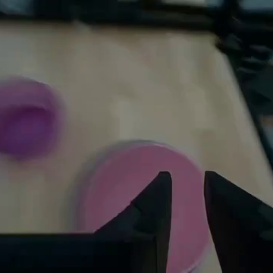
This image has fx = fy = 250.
I need the actual distance from the pink bowl at 124,177 to the surface at 267,60, not the on-screen one.
=> Roughly 56.3 centimeters.
Give the depth of the surface at 35,223 relative to the camera.
=> Roughly 32.3 centimeters.
hey which is further back, the surface at 267,60 or the pink bowl at 124,177
=> The surface at 267,60.
